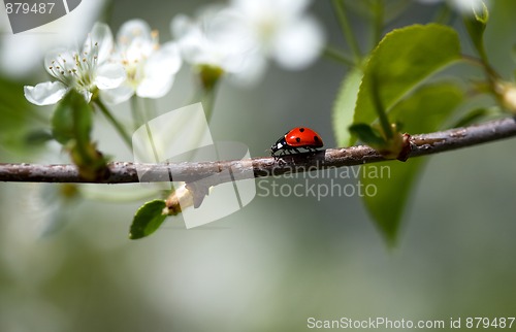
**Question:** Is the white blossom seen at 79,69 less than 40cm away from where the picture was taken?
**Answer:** Yes.

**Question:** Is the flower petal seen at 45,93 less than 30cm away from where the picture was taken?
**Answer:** Yes.

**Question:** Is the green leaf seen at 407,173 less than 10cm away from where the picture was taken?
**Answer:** No.

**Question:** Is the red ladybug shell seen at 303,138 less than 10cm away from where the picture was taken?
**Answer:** No.

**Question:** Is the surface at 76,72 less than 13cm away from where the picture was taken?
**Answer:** No.

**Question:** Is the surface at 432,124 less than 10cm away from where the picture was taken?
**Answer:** No.

